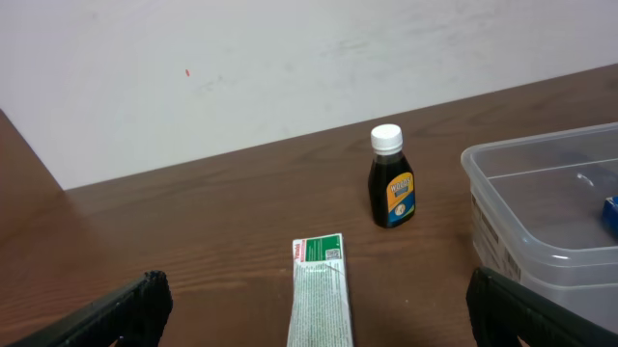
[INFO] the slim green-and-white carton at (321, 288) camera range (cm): 26.3
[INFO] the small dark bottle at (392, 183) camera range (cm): 31.9
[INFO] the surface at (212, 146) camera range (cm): 62.7
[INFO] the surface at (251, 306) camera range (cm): 30.0
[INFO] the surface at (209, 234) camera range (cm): 41.6
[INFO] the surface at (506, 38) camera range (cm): 54.5
